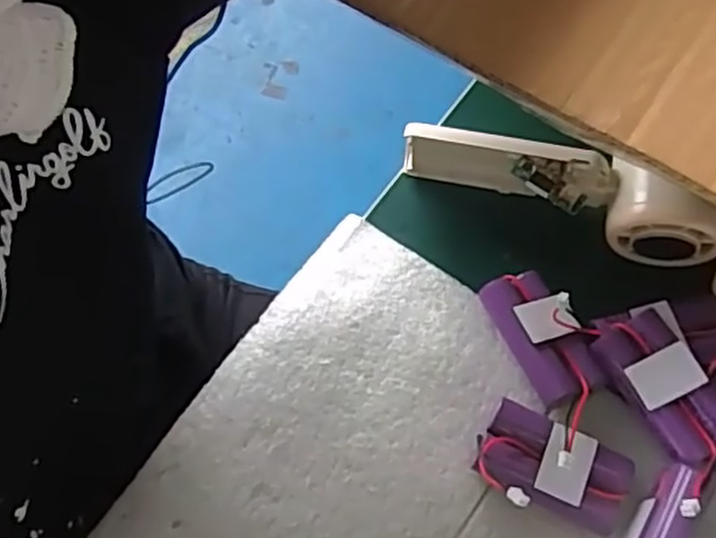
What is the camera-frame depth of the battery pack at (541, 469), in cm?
33.0
